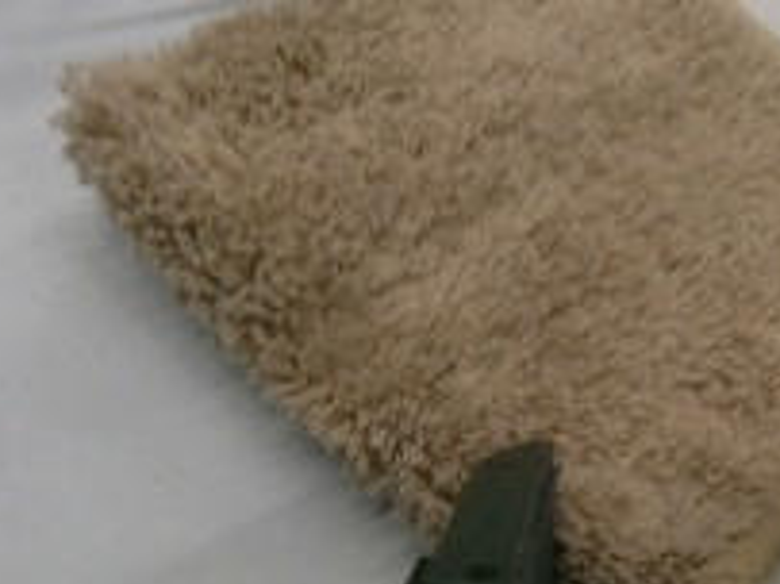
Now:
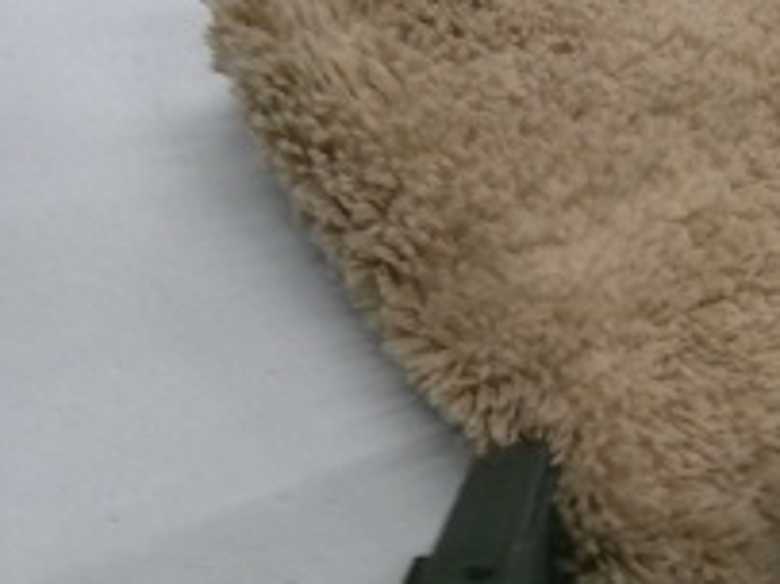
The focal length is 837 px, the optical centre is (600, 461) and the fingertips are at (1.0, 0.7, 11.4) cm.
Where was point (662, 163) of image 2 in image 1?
[502, 183]
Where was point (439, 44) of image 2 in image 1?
[278, 117]
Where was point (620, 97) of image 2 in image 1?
[455, 128]
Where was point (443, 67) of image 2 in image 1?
[285, 137]
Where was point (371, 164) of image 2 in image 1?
[231, 235]
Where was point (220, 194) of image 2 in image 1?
[99, 287]
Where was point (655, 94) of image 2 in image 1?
[487, 118]
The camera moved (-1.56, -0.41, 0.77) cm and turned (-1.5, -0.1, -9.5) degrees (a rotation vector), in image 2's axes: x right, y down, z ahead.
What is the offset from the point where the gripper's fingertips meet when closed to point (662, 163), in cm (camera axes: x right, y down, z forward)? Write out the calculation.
Same point in image 1: (502, 183)
Lens distortion: small
With the camera's turn undone = (502, 183) rotated by (1.5, 0.1, 9.5) degrees = (552, 146)
Disparity in x = 552 - 662 = -110 px
Pixels from centre = 552 - 600 = -48 px
Depth = (focal length · move right - pixels from centre · move ahead) / disparity = (837 · (-1.56) - (-48) · 0.77) / (-110) = (-1305.72 - (-36.96)) / (-110) = -1268.76 / (-110) = 11.5 cm
Right of the camera = (x - centre x) · depth / focal length = (662 - 600) · 11.5 / 837 = 0.9 cm
Down from the camera = (y - centre y) · depth / focal length = (163 - 461) · 11.5 / 837 = -4.1 cm
Offset = (right, down, depth) - fingertips = (0.9, -4.1, 11.5) - (1.0, 0.7, 11.4) = (-0.1, -4.8, 0.1) cm
Between the fingers? no
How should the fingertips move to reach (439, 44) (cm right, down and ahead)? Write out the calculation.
Same point in image 1: (278, 117)
Lens distortion: small
With the camera's turn undone = (278, 117) rotated by (1.5, 0.1, 9.5) degrees = (340, 42)
Disparity in x = 340 - 439 = -99 px
Pixels from centre = 340 - 600 = -260 px
Depth = (focal length · move right - pixels from centre · move ahead) / disparity = (837 · (-1.56) - (-260) · 0.77) / (-99) = (-1305.72 - (-200.2)) / (-99) = -1105.52 / (-99) = 11.2 cm
Right of the camera = (x - centre x) · depth / focal length = (439 - 600) · 11.2 / 837 = -2.2 cm
Down from the camera = (y - centre y) · depth / focal length = (44 - 461) · 11.2 / 837 = -5.6 cm
Offset = (right, down, depth) - fingertips = (-2.2, -5.6, 11.2) - (1.0, 0.7, 11.4) = (-3.2, -6.3, -0.2) cm
Between the fingers? no
